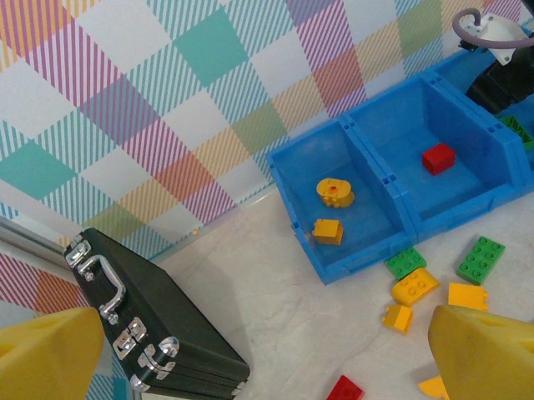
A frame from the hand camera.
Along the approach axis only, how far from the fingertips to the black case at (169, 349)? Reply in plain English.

For the fingertips to be even with the black case at (169, 349), the arm must advance 17.5 centimetres.

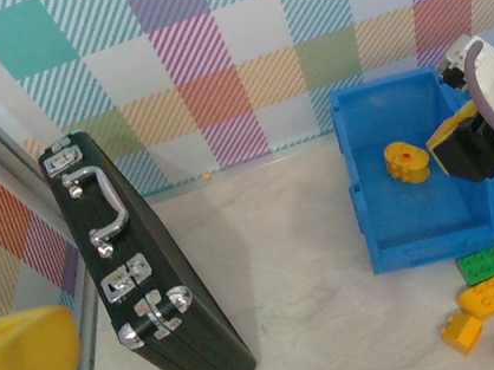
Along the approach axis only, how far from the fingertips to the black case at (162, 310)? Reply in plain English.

For the fingertips to be even with the black case at (162, 310), the arm must advance 21.0 centimetres.

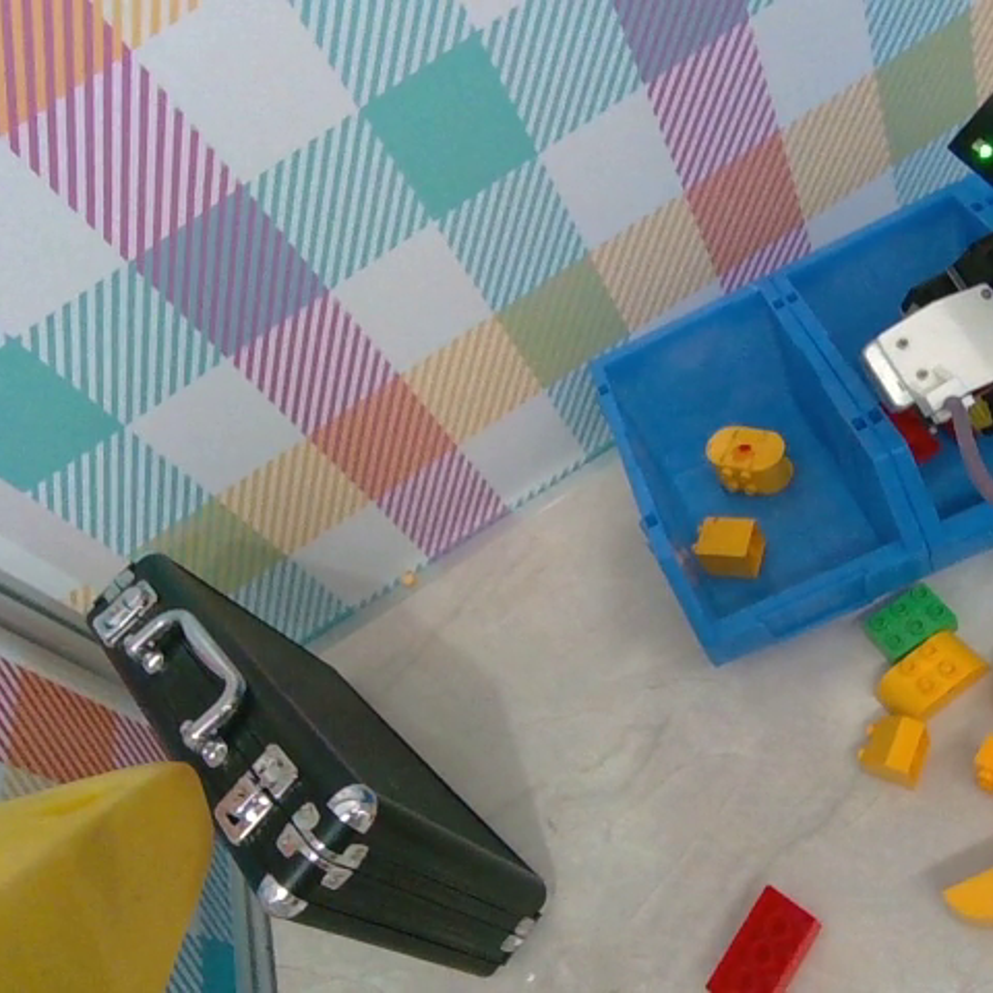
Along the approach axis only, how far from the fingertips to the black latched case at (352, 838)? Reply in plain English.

For the fingertips to be even with the black latched case at (352, 838), the arm must advance 18.8 centimetres.

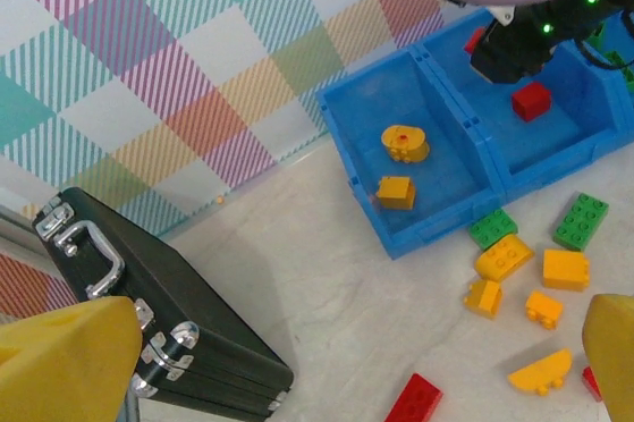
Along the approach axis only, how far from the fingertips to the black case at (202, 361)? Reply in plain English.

For the fingertips to be even with the black case at (202, 361), the arm must advance 18.8 centimetres.

